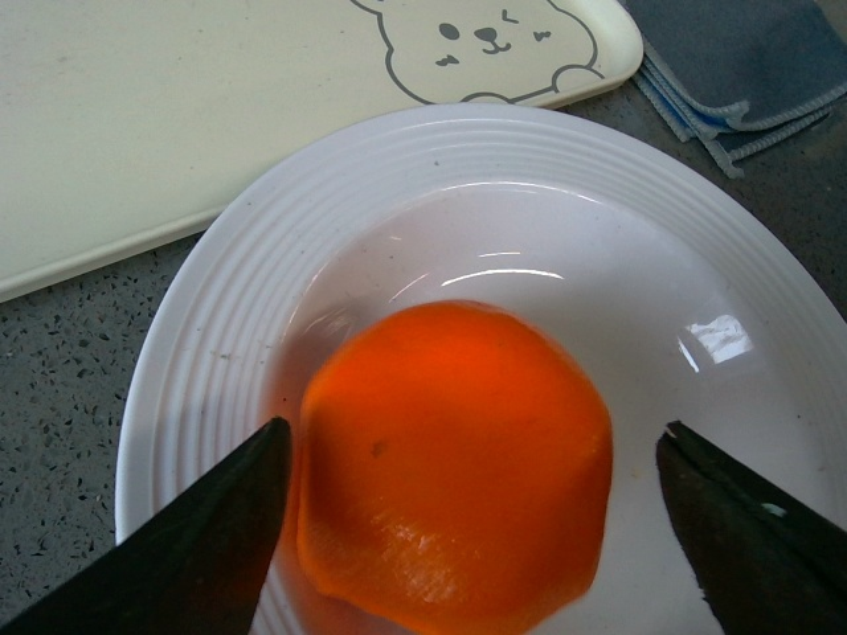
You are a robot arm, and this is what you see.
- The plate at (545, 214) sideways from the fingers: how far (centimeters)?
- It comes to 3.2cm to the right.
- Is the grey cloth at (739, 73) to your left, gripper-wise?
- no
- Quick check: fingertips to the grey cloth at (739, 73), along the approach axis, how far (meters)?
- The grey cloth at (739, 73) is 0.209m ahead.
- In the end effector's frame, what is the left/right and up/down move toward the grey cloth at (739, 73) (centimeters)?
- Shift 14.9cm to the right and 4.8cm up.
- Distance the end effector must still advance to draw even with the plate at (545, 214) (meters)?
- Roughly 0.090m ahead of the tips.
